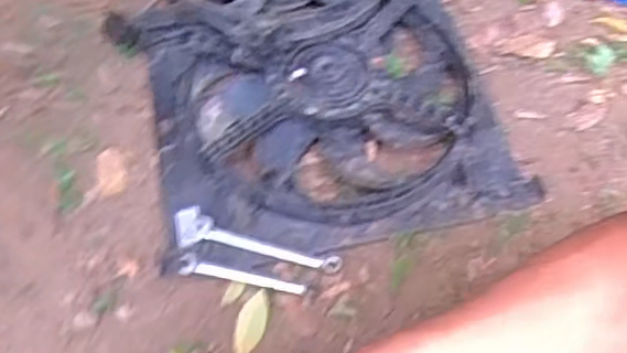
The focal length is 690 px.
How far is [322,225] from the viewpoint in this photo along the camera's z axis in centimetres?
84.5

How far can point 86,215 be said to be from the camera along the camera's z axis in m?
0.87

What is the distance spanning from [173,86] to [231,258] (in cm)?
29.7

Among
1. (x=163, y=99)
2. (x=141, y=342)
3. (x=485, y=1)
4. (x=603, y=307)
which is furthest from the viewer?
(x=485, y=1)

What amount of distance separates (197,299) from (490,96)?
0.49 m

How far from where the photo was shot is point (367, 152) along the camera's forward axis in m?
0.92

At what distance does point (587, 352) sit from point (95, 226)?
647 mm

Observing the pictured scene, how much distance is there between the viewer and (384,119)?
3.074 ft

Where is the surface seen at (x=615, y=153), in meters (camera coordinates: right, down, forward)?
(0.410, -0.030, 0.930)

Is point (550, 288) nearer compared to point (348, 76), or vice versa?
point (550, 288)

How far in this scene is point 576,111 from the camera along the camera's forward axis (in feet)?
3.18

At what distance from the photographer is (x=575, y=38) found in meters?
1.06

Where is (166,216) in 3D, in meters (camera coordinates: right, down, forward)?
(-0.183, 0.051, 0.872)

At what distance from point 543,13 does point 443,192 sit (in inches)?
16.08

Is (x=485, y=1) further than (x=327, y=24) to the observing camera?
Yes

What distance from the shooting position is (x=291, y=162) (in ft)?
3.00

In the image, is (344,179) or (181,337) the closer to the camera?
(181,337)

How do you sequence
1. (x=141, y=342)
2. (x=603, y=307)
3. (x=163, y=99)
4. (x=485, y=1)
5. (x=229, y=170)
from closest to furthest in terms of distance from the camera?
(x=603, y=307)
(x=141, y=342)
(x=229, y=170)
(x=163, y=99)
(x=485, y=1)

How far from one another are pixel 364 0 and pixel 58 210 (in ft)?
1.59

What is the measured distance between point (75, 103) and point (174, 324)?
1.230 feet

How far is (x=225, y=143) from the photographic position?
33.89 inches

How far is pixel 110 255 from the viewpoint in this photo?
0.84 meters

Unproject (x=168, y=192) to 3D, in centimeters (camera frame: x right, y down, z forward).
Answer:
(-18.5, 2.1, 89.2)
